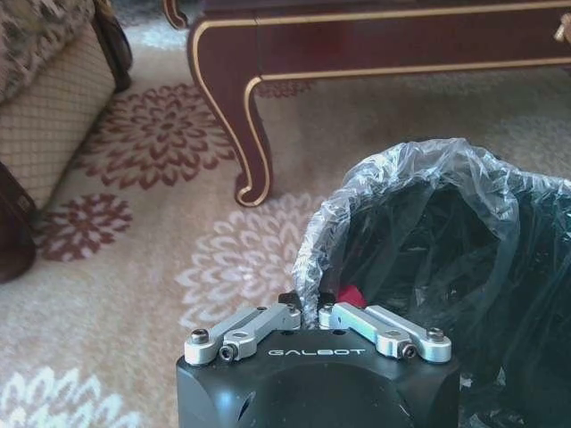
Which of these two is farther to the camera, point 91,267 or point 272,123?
point 272,123

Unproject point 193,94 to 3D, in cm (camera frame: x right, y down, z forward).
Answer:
(-33.4, -44.9, 125.3)

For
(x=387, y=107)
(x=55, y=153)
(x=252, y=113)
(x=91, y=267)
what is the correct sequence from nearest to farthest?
(x=252, y=113)
(x=91, y=267)
(x=55, y=153)
(x=387, y=107)

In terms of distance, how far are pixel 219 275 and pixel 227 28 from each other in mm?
454

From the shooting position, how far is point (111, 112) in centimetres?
119.3

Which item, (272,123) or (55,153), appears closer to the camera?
(55,153)

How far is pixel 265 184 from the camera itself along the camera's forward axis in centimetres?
80.7

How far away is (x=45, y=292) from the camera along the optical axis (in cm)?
70.8

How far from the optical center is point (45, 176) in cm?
82.3

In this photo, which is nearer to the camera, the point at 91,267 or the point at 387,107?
the point at 91,267

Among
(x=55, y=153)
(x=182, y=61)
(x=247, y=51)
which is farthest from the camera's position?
(x=182, y=61)

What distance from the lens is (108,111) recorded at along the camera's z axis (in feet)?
3.93

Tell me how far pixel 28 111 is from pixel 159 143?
0.34m

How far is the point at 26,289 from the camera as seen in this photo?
715 mm

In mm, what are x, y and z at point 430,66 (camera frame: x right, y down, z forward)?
(257, -273, 621)

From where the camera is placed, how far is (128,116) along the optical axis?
3.844ft

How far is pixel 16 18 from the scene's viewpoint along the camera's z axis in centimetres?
66.5

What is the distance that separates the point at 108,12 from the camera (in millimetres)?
1133

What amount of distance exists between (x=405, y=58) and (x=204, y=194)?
1.796ft

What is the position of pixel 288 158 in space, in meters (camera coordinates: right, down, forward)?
(0.006, -0.171, 0.982)

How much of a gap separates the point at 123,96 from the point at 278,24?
922 millimetres

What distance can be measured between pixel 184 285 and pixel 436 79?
3.699ft

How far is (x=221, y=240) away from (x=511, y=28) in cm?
66.8
